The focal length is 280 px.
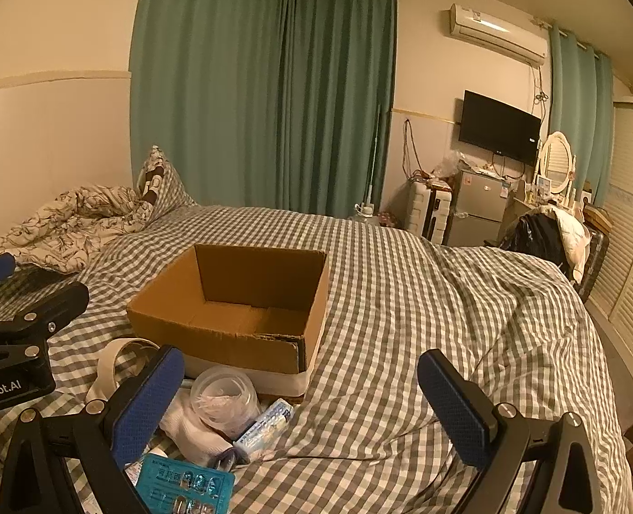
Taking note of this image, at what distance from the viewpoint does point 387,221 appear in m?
2.057

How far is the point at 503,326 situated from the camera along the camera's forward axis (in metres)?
0.419

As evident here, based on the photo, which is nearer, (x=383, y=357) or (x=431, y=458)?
(x=431, y=458)

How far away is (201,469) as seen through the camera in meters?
0.178

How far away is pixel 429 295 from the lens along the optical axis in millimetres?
512

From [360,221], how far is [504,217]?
1126 millimetres

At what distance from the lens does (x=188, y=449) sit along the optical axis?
0.618ft

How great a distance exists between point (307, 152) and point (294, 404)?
221.7 cm

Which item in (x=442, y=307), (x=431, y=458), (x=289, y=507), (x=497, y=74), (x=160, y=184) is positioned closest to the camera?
(x=289, y=507)

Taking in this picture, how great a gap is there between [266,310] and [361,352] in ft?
0.539

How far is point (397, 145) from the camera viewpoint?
6.741 feet

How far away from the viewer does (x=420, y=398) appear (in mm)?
313

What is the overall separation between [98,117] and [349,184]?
198.6 cm

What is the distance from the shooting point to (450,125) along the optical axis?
6.107 ft

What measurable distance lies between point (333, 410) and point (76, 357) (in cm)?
31.0

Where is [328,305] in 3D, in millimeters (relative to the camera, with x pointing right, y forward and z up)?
(20, 466, -80)

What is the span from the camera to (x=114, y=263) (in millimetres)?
448

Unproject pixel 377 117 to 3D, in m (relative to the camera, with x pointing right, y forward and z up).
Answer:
(0.506, 2.073, 1.146)

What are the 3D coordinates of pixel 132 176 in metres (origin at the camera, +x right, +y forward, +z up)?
(-0.659, 0.832, 0.300)

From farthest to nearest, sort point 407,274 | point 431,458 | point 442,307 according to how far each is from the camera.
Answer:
point 407,274 → point 442,307 → point 431,458

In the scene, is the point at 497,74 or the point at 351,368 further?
the point at 497,74

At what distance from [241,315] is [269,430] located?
229 mm

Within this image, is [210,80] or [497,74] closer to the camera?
[210,80]
